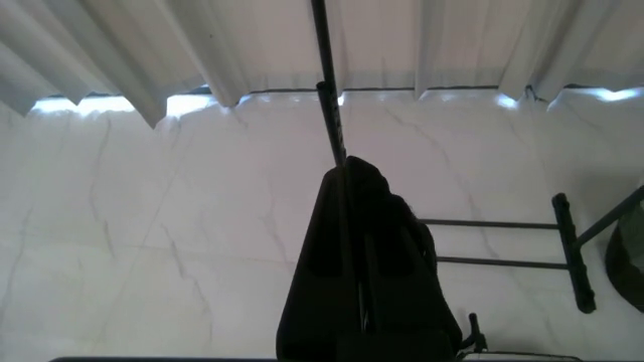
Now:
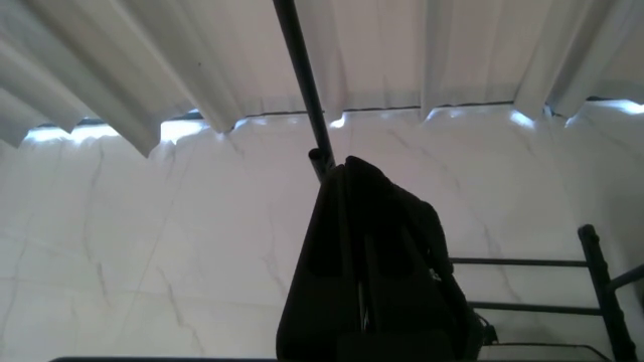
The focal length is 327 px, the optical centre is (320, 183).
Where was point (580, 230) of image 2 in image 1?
[553, 198]
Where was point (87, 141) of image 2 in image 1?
[92, 114]
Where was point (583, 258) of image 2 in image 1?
[554, 222]
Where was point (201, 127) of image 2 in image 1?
[207, 102]
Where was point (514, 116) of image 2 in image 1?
[501, 100]
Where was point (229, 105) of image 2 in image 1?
[236, 80]
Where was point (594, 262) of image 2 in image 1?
[564, 225]
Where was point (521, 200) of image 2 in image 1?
[503, 172]
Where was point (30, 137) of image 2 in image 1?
[37, 108]
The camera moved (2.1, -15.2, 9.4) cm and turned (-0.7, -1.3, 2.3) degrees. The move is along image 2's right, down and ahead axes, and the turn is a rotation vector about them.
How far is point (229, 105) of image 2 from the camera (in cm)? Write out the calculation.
Same point in image 1: (236, 80)
Lens distortion: small
Without the rotation = (236, 80) rotated by (0.7, 1.3, -2.3) degrees = (239, 79)
Disparity in y = 79 - 105 = -26 px
Pixels from centre = 79 - 183 = -104 px
Depth = (focal length × move down - pixels from centre × move ahead) / disparity = (327 × (-15.2) - (-104) × 9.4) / (-26) = (-4970.4 - (-977.6)) / (-26) = -3992.8 / (-26) = 153.6 cm
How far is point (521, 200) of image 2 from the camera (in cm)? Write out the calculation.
Same point in image 1: (503, 172)
Lens distortion: small
Without the rotation = (503, 172) rotated by (0.7, 1.3, -2.3) degrees = (512, 160)
Disparity in y = 160 - 200 = -40 px
Pixels from centre = 160 - 183 = -23 px
Depth = (focal length × move down - pixels from centre × move ahead) / disparity = (327 × (-15.2) - (-23) × 9.4) / (-40) = (-4970.4 - (-216.2)) / (-40) = -4754.2 / (-40) = 118.9 cm
